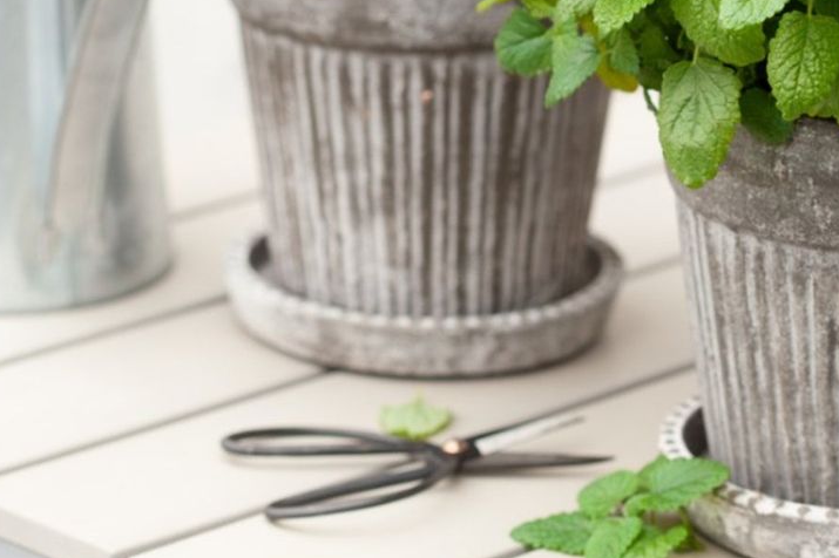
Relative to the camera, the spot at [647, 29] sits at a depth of 113.3cm.
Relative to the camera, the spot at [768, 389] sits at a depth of 116.9cm.
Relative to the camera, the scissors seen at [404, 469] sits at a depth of 125.7cm.
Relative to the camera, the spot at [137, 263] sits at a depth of 142.8cm.
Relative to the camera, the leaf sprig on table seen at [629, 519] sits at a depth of 117.2cm.
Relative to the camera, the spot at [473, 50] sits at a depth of 129.9cm.
